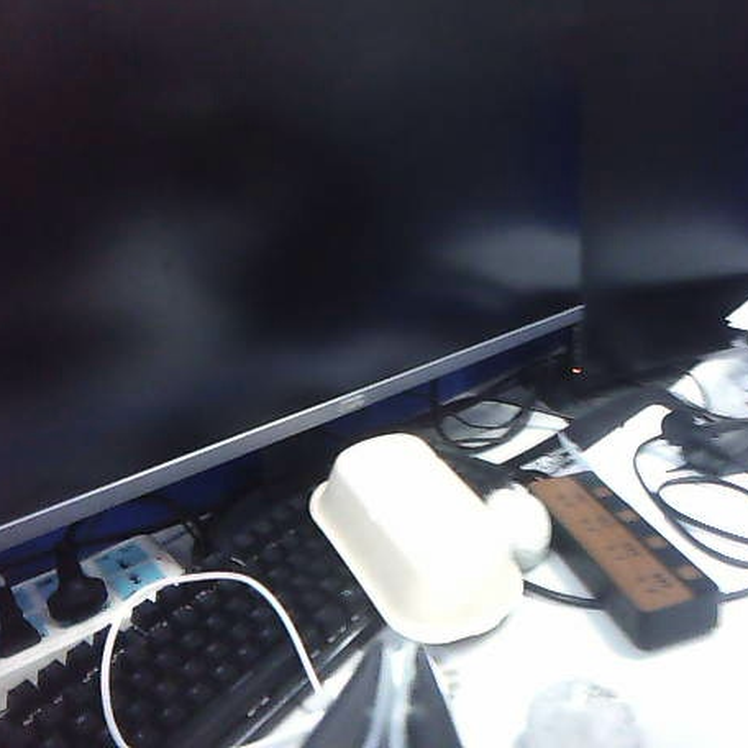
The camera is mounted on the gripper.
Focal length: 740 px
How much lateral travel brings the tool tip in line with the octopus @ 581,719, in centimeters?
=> right by 6.8
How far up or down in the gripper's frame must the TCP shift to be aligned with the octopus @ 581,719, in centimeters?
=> down by 29.4
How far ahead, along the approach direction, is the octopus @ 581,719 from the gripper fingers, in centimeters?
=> 19.9
